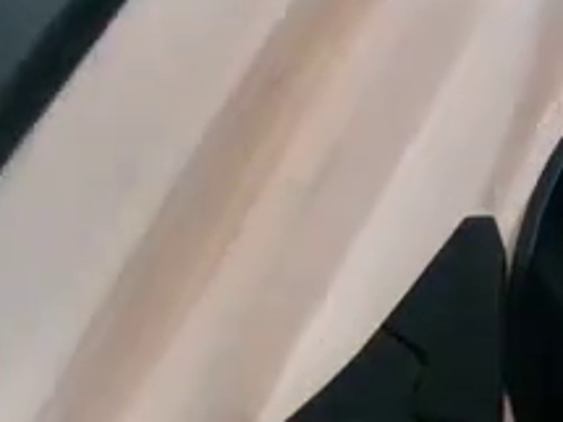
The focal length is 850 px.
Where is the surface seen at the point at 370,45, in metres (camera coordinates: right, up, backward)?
(0.040, 0.074, -0.381)

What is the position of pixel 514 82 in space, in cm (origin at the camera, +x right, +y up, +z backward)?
(10.5, 5.8, -37.4)

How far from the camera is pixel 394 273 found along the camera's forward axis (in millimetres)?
360

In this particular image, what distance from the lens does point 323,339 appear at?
1.169ft

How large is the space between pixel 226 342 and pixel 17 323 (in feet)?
0.27

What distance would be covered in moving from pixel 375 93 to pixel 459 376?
12.50 inches

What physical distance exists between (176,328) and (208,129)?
0.08 meters

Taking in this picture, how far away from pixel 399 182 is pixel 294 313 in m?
0.07

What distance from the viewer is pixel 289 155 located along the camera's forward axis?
37.3 centimetres

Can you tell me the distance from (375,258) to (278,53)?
100mm

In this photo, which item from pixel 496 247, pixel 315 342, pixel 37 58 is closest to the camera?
pixel 496 247

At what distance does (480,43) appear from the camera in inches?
14.92

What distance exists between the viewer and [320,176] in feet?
1.21

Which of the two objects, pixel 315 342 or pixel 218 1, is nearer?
pixel 315 342

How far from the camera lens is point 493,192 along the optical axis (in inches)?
14.35

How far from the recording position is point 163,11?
0.39 m

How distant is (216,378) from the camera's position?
356 mm

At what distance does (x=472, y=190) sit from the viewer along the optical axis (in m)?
0.36

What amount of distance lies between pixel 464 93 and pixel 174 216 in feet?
0.44

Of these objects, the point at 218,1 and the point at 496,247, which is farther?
the point at 218,1

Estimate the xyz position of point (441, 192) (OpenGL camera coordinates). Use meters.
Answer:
(0.069, 0.008, -0.366)

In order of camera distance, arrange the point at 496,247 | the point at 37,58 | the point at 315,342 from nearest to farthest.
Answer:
the point at 496,247 < the point at 315,342 < the point at 37,58
